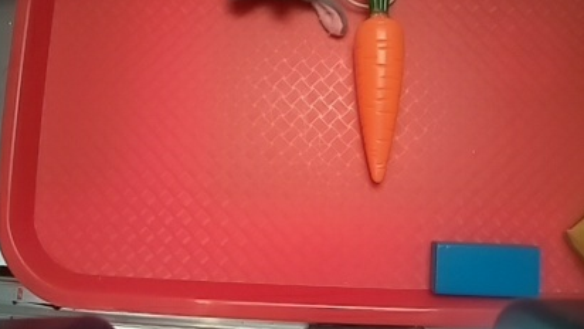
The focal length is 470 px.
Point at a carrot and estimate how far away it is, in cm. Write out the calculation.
Location: (380, 34)
Edge pixels: (355, 73), (401, 73)
Size in the image = 401 - 355 = 46 px
Actual size ≈ 2.8 cm
Depth = focal length · actual size / size in the image = 470 · 2.8 / 46 = 28.6 cm
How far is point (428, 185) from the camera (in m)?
0.29
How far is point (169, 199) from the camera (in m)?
0.29
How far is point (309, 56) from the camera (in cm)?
29.8
